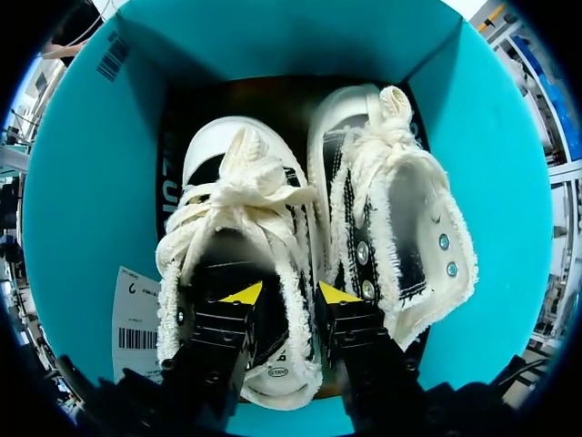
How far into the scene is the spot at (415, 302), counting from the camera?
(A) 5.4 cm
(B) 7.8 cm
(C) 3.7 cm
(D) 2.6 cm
B
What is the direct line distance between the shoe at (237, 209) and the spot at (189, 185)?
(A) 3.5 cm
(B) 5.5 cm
B
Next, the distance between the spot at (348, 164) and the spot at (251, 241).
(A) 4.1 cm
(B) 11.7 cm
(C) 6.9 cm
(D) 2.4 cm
C
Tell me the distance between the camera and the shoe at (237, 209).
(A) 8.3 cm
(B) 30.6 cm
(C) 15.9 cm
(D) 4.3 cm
A
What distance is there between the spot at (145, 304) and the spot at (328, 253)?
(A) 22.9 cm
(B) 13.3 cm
B
